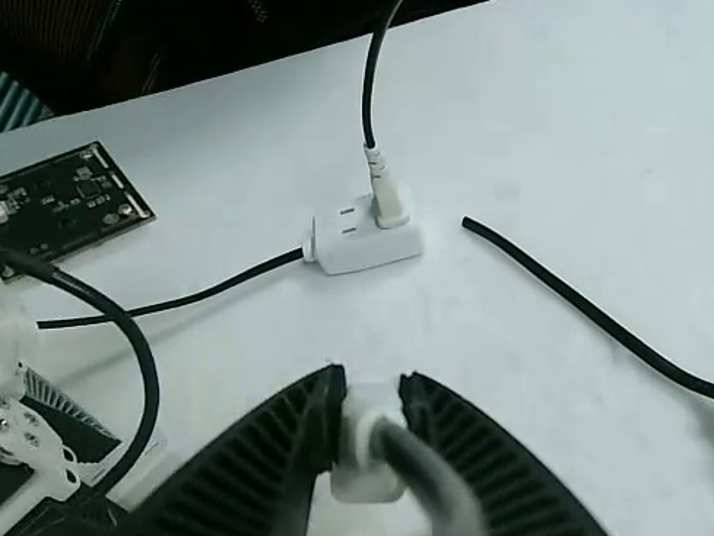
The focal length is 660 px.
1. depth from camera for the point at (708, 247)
0.251 meters, roughly.
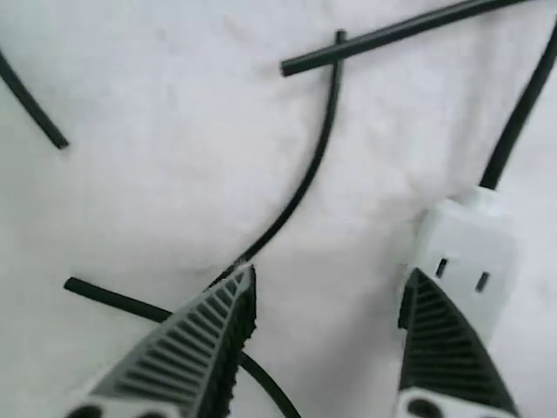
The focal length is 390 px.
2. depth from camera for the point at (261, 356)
0.150 meters, roughly.
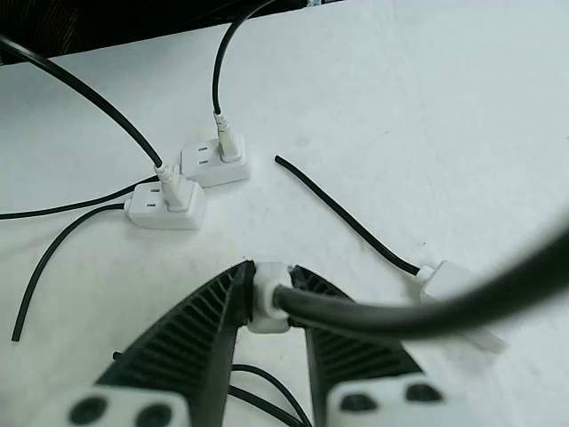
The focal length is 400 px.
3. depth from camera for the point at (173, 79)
0.352 meters, roughly.
